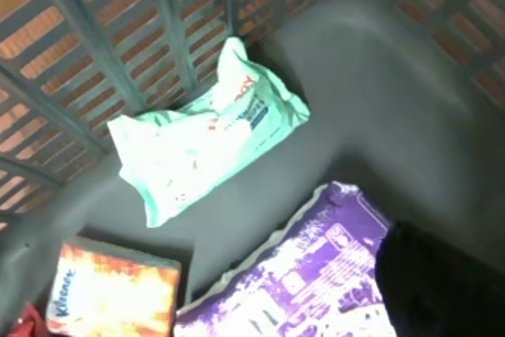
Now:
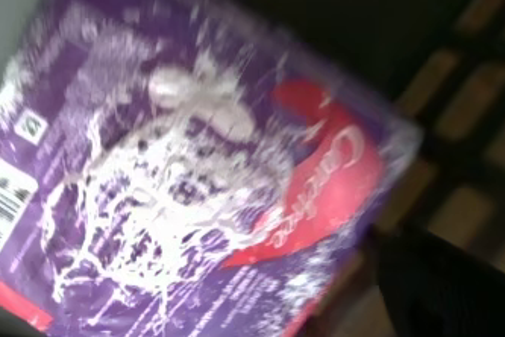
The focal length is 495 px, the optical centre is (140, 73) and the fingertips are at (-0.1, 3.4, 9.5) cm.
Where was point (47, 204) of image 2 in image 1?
[290, 333]
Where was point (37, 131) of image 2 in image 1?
[296, 286]
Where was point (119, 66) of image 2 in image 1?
[356, 266]
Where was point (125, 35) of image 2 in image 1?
[363, 250]
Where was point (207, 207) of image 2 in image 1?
out of view
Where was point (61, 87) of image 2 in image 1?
[318, 266]
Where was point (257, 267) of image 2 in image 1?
out of view
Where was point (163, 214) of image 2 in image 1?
out of view
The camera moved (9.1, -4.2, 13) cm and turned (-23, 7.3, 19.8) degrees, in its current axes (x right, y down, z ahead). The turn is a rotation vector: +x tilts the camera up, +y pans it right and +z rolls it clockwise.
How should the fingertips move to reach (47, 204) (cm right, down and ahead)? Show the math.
In image 1: (290, 333)
Lens distortion: small
With the camera's turn undone = (290, 333) rotated by (23, -7.3, -19.8) degrees = (250, 67)
Parallax in x = 250 - 47 = 203 px
Pixels from centre = 250 - 140 = 110 px
Depth = (focal length * move right - pixels from centre * move ahead) / parallax = (495 * 9.1 - 110 * 13) / 203 = (4504.5 - 1430) / 203 = 3074.5 / 203 = 15.1 cm
Right of the camera = (x - centre x) * depth / focal length = (47 - 140) * 15.1 / 495 = -2.8 cm
Down from the camera = (y - centre y) * depth / focal length = (204 - 73) * 15.1 / 495 = 4.0 cm
Offset = (right, down, depth) - fingertips = (-2.8, 4.0, 15.1) - (-0.1, 3.4, 9.5) = (-2.7, 0.6, 5.6) cm
Between the fingers? no
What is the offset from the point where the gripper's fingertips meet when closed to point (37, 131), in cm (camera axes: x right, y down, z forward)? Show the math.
In image 1: (296, 286)
Lens distortion: small
With the camera's turn undone = (296, 286) rotated by (23, -7.3, -19.8) degrees = (246, 28)
Parallax in x = 246 - 37 = 209 px
Pixels from centre = 246 - 140 = 106 px
Depth = (focal length * move right - pixels from centre * move ahead) / parallax = (495 * 9.1 - 106 * 13) / 209 = (4504.5 - 1378) / 209 = 3126.5 / 209 = 15.0 cm
Right of the camera = (x - centre x) * depth / focal length = (37 - 140) * 15.0 / 495 = -3.1 cm
Down from the camera = (y - centre y) * depth / focal length = (131 - 73) * 15.0 / 495 = 1.8 cm
Offset = (right, down, depth) - fingertips = (-3.1, 1.8, 15.0) - (-0.1, 3.4, 9.5) = (-3.0, -1.6, 5.5) cm
Between the fingers? no
